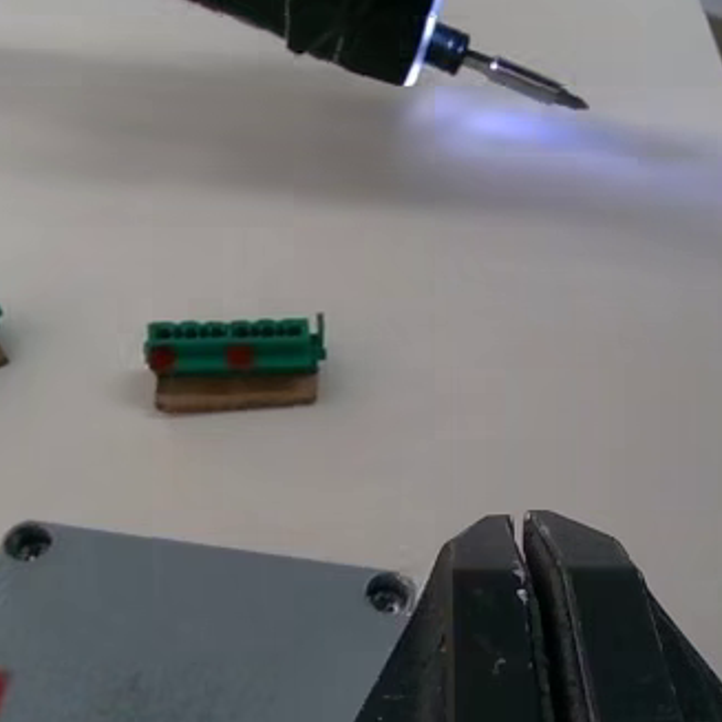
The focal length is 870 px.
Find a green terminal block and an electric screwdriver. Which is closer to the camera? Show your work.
Green terminal block: at (182, 347), depth: about 22.1 cm
Electric screwdriver: at (343, 5), depth: about 28.3 cm
Depths: 22.1 < 28.3
Closer: green terminal block
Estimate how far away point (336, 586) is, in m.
0.15
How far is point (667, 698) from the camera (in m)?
0.07
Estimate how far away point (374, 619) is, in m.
0.14
